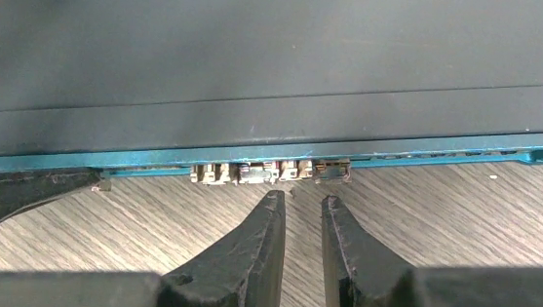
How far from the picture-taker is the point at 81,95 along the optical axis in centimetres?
15.0

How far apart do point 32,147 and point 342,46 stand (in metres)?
0.110

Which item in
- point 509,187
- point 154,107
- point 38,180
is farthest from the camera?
point 509,187

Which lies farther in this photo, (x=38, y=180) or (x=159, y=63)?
(x=159, y=63)

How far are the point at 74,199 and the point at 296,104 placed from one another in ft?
0.363

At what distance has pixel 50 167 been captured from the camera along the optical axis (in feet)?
0.481

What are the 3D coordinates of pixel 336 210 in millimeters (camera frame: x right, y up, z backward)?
(19, -16, -122)

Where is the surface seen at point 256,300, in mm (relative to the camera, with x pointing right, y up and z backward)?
(-3, -27, -79)

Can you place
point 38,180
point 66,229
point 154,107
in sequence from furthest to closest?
1. point 66,229
2. point 154,107
3. point 38,180

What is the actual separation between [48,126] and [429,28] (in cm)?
13.4

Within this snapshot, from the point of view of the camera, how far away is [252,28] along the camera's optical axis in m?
0.147

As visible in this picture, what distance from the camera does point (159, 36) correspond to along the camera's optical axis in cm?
15.1

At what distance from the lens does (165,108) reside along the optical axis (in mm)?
145

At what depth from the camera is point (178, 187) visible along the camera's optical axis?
0.183 metres

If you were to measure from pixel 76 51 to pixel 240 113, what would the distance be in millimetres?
63

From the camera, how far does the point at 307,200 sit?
0.176 meters

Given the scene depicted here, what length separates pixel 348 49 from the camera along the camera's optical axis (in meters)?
0.142

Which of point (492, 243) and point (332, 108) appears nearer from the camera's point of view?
point (332, 108)

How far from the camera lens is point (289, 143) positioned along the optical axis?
138 millimetres

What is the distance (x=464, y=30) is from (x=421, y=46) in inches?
0.62

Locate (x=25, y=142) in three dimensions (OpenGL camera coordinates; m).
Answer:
(-0.082, 0.004, -0.149)

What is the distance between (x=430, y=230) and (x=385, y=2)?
0.298ft
